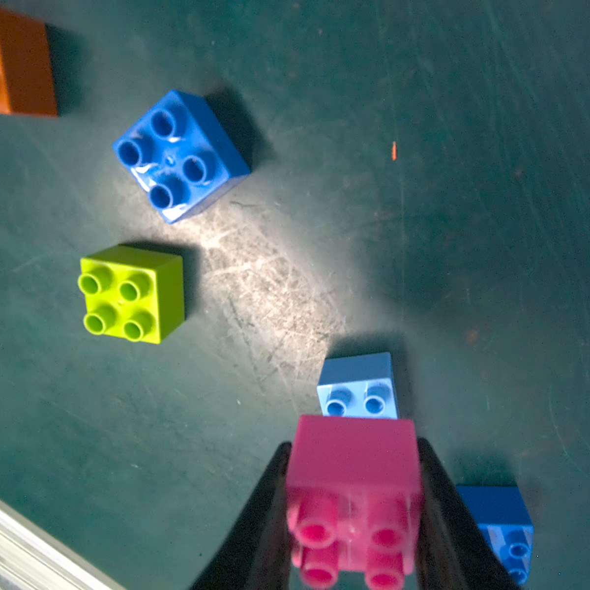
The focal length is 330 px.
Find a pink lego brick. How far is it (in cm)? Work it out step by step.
Location: (354, 472)
Endpoints: (287, 502), (422, 502)
Apparent size = 422 - 287 = 135 px
Actual size ≈ 3.0 cm
Depth = focal length * actual size / apparent size = 330 * 3.0 / 135 = 7.3 cm
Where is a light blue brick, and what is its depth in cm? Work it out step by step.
Location: (357, 384)
Endpoints: (317, 394), (394, 385)
Apparent size = sqrt((394 - 317)^2 + (394 - 385)^2) = 78 px
Actual size ≈ 3.2 cm
Depth = focal length * actual size / apparent size = 330 * 3.2 / 78 = 13.5 cm
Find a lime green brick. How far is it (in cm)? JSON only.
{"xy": [131, 283], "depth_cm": 13.0}
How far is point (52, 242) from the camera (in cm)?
15.1
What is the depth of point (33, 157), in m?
0.14
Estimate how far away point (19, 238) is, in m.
0.15
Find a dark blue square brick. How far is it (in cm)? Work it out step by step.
Location: (177, 152)
Endpoints: (140, 184), (221, 126)
Apparent size = sqrt((221 - 140)^2 + (184 - 126)^2) = 100 px
Actual size ≈ 3.5 cm
Depth = focal length * actual size / apparent size = 330 * 3.5 / 100 = 11.6 cm
